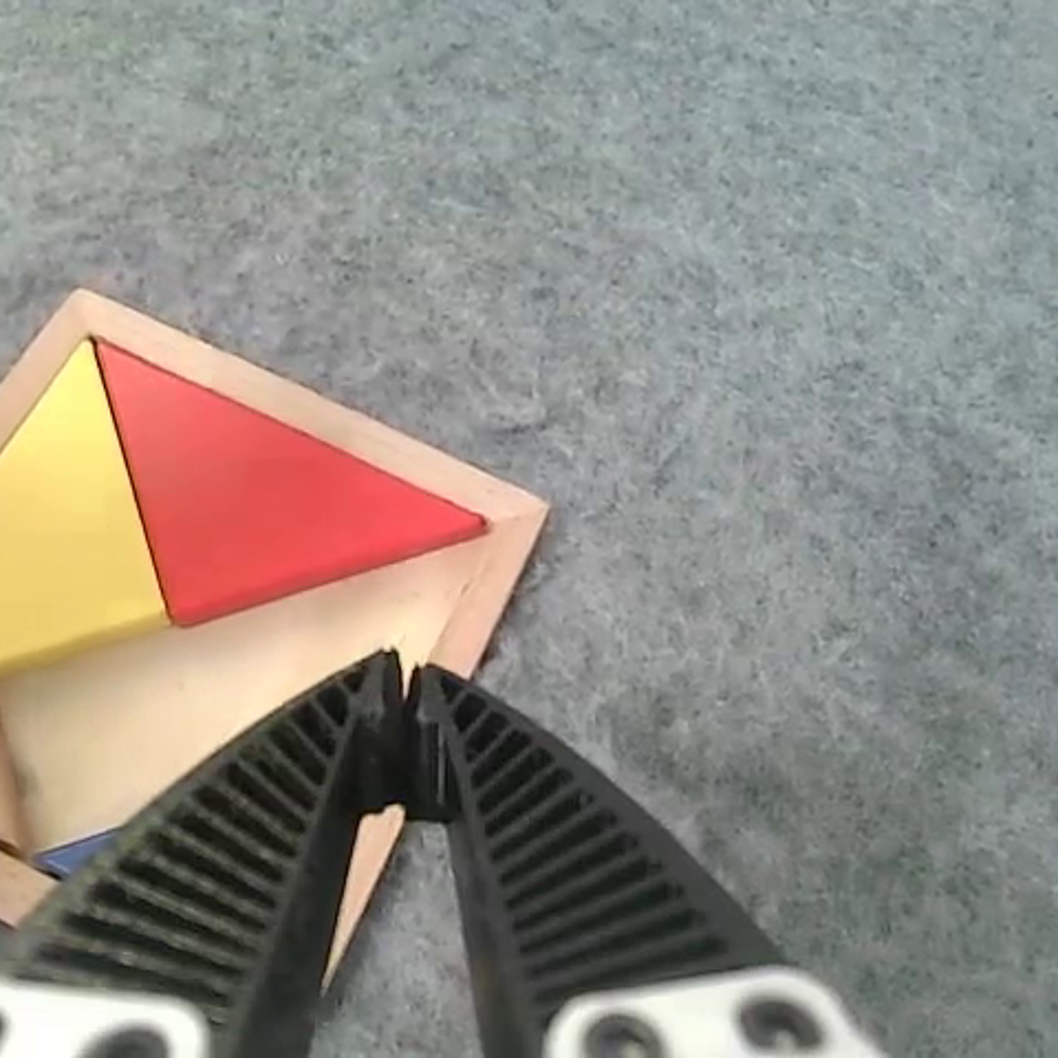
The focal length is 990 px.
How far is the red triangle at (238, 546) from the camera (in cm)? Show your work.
Real size ~ 4.7 cm
Opposite edges: (204, 621), (294, 427)
Size in the image = sqrt((294 - 204)**2 + (621 - 427)**2) = 214 px
Depth = focal length * real size / size in the image = 990 * 4.7 / 214 = 21.7 cm
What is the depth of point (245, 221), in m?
0.25
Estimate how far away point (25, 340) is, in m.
0.23
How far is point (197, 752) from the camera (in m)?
0.20
